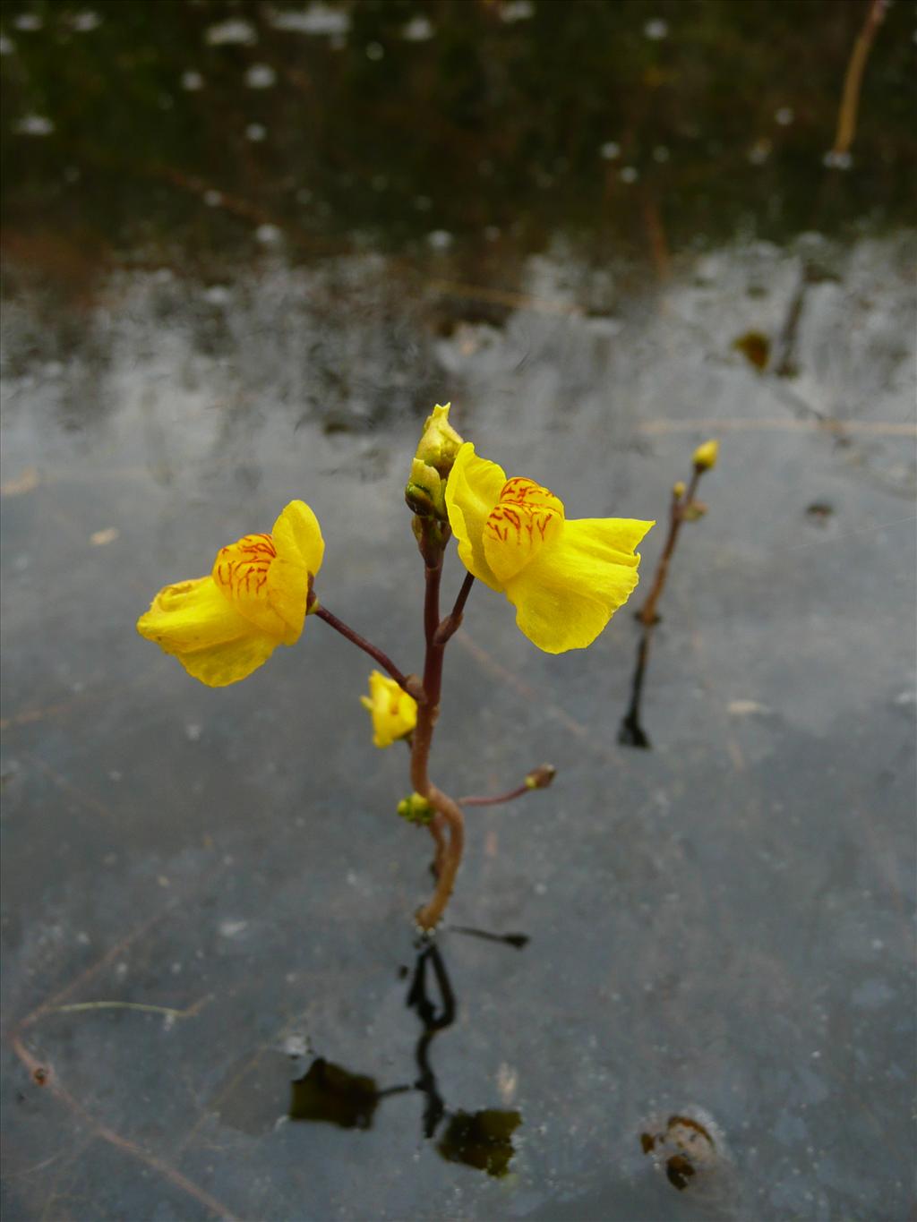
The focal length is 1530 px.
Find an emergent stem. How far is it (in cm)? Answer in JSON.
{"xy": [422, 750], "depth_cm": 17.3}
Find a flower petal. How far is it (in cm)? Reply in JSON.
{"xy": [578, 582], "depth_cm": 15.3}
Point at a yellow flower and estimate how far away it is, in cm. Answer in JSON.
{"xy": [542, 552], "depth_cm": 15.4}
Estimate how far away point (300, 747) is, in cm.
21.3
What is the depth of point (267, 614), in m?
0.15
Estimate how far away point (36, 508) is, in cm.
24.6
